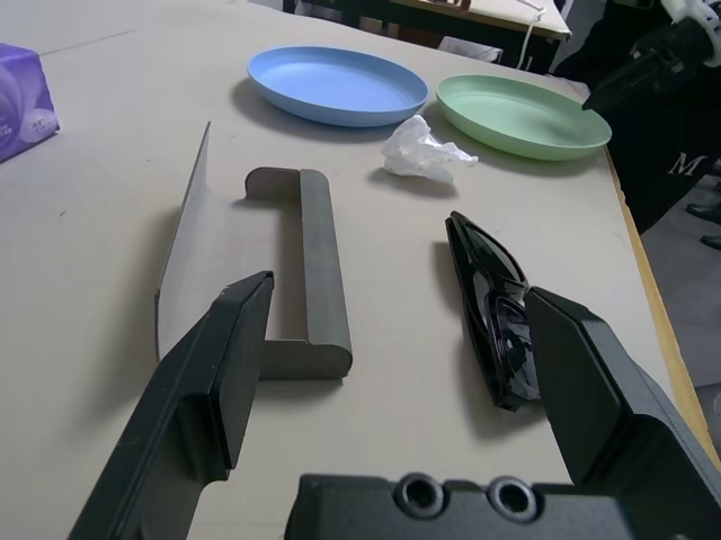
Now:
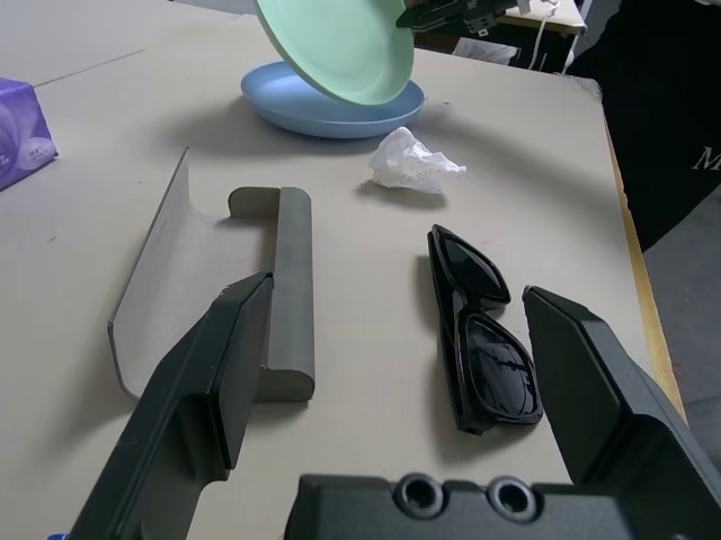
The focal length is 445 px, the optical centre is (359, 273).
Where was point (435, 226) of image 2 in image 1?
[454, 213]
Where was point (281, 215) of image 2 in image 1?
[303, 196]
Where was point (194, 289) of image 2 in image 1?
[216, 268]
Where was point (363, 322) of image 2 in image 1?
[388, 303]
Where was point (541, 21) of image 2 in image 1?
[528, 26]
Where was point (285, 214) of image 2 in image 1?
[307, 195]
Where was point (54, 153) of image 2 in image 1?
[56, 127]
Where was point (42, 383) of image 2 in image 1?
[67, 357]
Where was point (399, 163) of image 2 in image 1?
[412, 151]
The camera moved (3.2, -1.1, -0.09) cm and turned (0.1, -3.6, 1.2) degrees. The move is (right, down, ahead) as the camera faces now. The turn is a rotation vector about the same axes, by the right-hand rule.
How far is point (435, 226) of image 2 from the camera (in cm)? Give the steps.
Same point in image 1: (454, 213)
Lens distortion: small
Corrected for the turn = (454, 213) rotated by (-0.1, 3.6, -1.2) degrees = (482, 211)
Parallax in x = 482 − 435 = 47 px
Pixels from centre = 482 − 359 = 123 px
Depth = (focal length × move right − pixels from centre × move ahead) / parallax = (445 × 3.2 − 123 × (-0.09)) / 47 = (1424 − (-11.07)) / 47 = 1435.07 / 47 = 30.5 cm
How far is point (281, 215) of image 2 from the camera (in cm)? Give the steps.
Same point in image 1: (303, 196)
Lens distortion: small
Corrected for the turn = (303, 196) rotated by (-0.1, 3.6, -1.2) degrees = (330, 198)
Parallax in x = 330 − 281 = 49 px
Pixels from centre = 330 − 359 = -29 px
Depth = (focal length × move right − pixels from centre × move ahead) / parallax = (445 × 3.2 − (-29) × (-0.09)) / 49 = (1424 − 2.61) / 49 = 1421.39 / 49 = 29.0 cm
